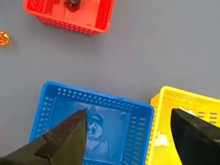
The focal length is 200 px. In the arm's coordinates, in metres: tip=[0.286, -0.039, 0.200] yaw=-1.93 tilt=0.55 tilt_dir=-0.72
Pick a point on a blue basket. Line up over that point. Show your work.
Blue basket: at (92, 133)
Going straight down, the gripper lands at: (87, 119)
Error right in the picture ≈ 0.008 m
Error up in the picture ≈ -0.023 m
Picture right, in the arm's axes = (cos(yaw), sin(yaw)) = (cos(-1.93), sin(-1.93)) = (-0.352, -0.936)
Picture up, in the arm's axes = (-sin(yaw), cos(yaw)) = (0.936, -0.352)
Move = error right · picture right + error up · picture up = 0.008 · (-0.352, -0.936) + (-0.023) · (0.936, -0.352) = (-0.024, 0.001) m
New position = tip + move = (0.286, -0.039) + (-0.024, 0.001) = (0.262, -0.038) m
Length of the move = √((-0.024)² + 0.001²) = 0.024 m
Lined up to begin with (within 0.02 m)? 0.024 ≥ 0.02, so no
